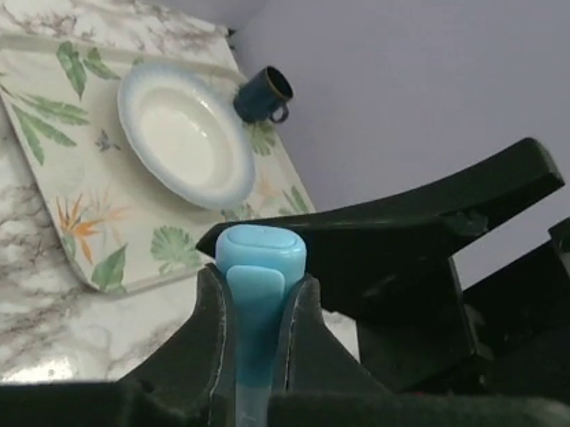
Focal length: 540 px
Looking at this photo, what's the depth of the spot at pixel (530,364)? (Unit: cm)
~15.5cm
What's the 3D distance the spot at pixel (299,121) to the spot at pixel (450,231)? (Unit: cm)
~76.9cm
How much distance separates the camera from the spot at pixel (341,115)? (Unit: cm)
~88.6cm
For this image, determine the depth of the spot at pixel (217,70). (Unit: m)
~0.858m
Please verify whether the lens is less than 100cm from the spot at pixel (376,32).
Yep
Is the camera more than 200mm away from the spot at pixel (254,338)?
Nope
